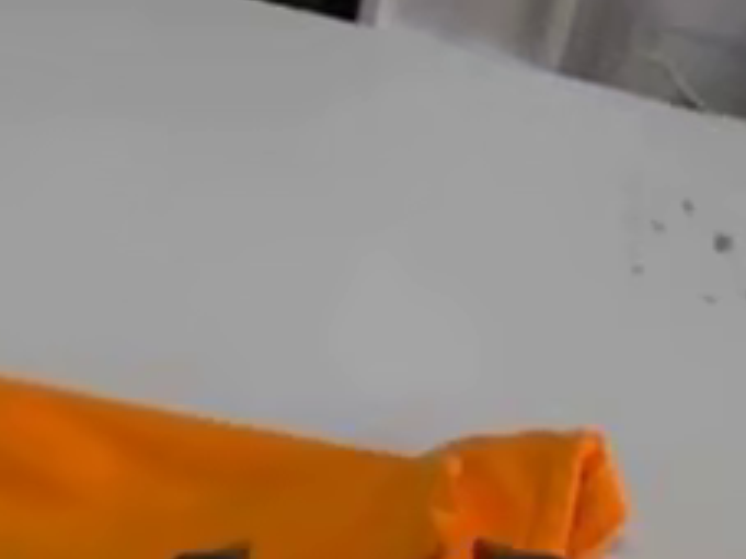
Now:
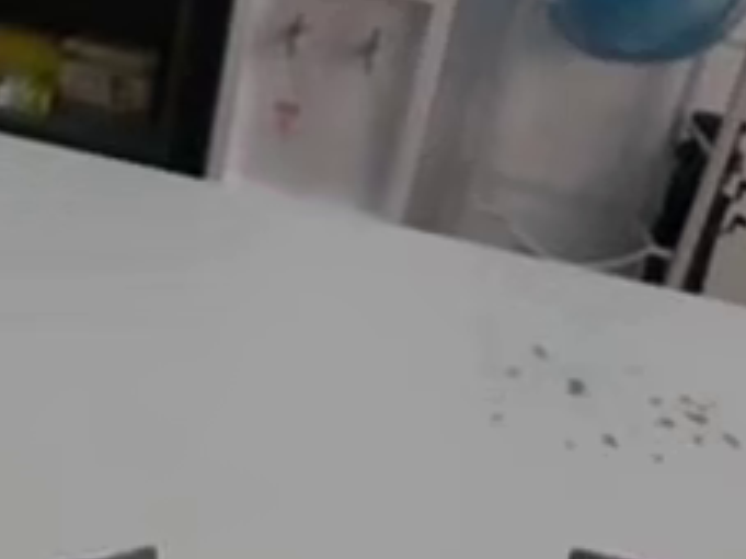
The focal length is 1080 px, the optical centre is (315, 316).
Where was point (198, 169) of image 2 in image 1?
[351, 13]
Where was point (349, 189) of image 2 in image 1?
[506, 34]
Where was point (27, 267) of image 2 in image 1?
[186, 109]
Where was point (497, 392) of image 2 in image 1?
[641, 245]
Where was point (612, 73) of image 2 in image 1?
out of view
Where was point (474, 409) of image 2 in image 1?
[616, 260]
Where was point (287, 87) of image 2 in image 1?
out of view
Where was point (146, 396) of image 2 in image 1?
[296, 235]
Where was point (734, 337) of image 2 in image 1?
out of view
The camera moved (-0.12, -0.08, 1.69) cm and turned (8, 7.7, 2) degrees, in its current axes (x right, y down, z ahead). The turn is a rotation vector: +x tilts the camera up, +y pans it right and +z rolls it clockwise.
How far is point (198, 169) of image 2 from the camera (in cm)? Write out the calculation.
Match in image 1: (351, 13)
Lens distortion: small
Without the rotation = (351, 13) rotated by (-8, -7.7, -2) degrees = (199, 171)
Parallax in y = 171 - 169 = 2 px, too small to triangulate
Depth by eye: about 173.0 cm
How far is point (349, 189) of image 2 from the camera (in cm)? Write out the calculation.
Match in image 1: (506, 34)
Lens distortion: small
Without the rotation = (506, 34) rotated by (-8, -7.7, -2) degrees = (349, 190)
Parallax in y = 190 - 189 = 1 px, too small to triangulate
Depth by eye: about 161.0 cm
